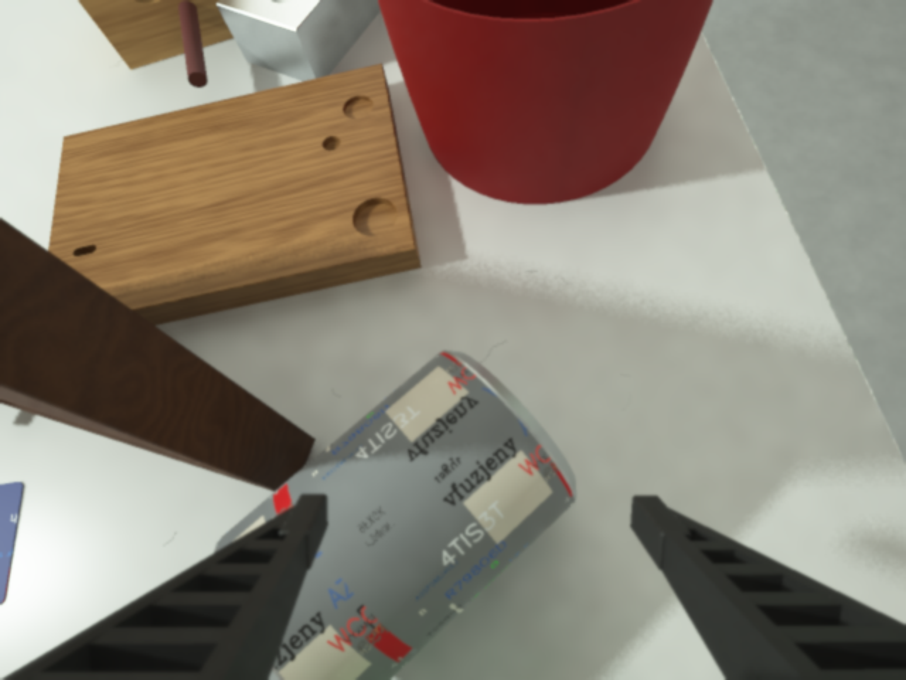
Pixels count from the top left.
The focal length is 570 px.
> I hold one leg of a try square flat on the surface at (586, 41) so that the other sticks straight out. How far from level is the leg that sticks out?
1 degree
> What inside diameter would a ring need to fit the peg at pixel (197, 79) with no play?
0.011 m
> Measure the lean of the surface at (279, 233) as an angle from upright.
90 degrees
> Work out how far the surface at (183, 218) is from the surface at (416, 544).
0.220 m
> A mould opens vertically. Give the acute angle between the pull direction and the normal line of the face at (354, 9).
90 degrees
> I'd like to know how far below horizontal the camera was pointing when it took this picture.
66 degrees
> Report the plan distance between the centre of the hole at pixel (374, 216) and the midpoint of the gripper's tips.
0.162 m
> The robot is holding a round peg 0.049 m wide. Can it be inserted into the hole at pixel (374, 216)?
No
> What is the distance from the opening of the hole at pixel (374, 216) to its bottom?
0.005 m
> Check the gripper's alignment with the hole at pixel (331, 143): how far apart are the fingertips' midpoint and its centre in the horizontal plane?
0.218 m
